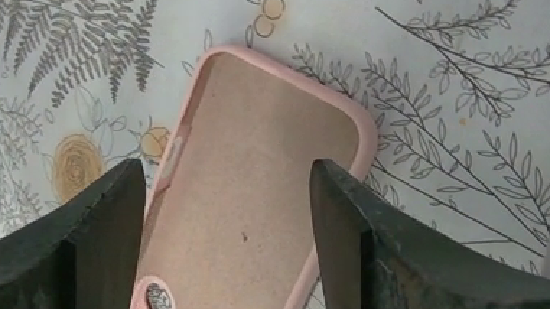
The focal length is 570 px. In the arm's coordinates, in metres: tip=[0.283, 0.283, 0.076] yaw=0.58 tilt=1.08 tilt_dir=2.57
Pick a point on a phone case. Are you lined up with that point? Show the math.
Phone case: pixel (228, 259)
Where the gripper would land if it went straight down: (330, 166)
Gap right in the image ≈ -0.046 m
Gap up in the image ≈ -0.037 m
Image right, in the arm's axes = (cos(yaw), sin(yaw)) = (cos(0.58), sin(0.58)) = (0.836, 0.548)
Image up, in the arm's axes = (-sin(yaw), cos(yaw)) = (-0.548, 0.836)
Move = gap right · image right + gap up · image up = -0.046 · (0.836, 0.548) + (-0.037) · (-0.548, 0.836) = (-0.018, -0.056) m
New position = tip + move = (0.283, 0.283) + (-0.018, -0.056) = (0.265, 0.227) m
Length of the move = √((-0.018)² + (-0.056)²) = 0.059 m
Lined up (within 0.02 m)? 0.059 ≥ 0.02, so no
